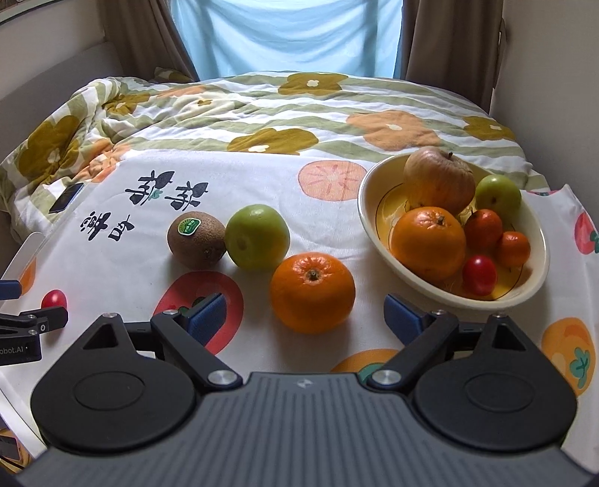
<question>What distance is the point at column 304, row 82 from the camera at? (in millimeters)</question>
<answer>Approximately 1067 mm.</answer>
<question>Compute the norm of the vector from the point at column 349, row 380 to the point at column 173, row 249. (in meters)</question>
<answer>It comes to 0.206 m.</answer>
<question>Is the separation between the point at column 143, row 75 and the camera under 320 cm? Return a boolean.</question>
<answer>true</answer>
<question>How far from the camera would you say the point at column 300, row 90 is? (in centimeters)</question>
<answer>I'd estimate 103.0 cm.</answer>
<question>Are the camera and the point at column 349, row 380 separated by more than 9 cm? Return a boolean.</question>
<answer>false</answer>
